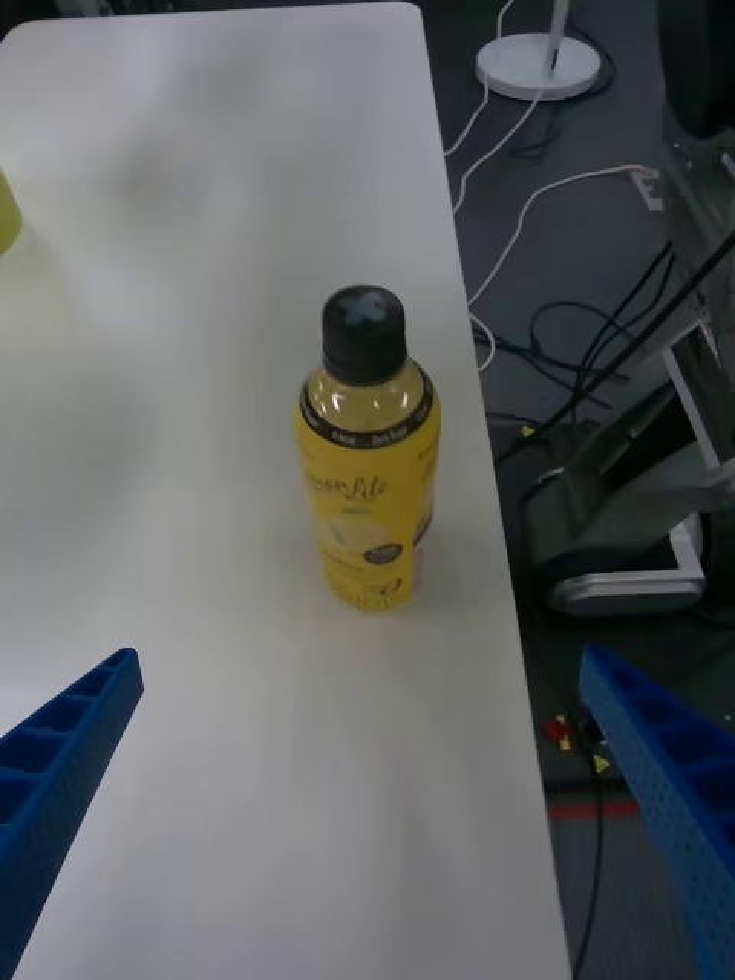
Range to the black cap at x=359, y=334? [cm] 20.5 centimeters, roughly.
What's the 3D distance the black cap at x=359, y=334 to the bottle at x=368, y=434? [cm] Roughly 4.1 centimeters.
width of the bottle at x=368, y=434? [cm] Probably around 5.9 centimeters.
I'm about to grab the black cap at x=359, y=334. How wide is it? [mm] Approximately 28 millimeters.
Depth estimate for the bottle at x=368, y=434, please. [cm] About 23.2 centimeters.
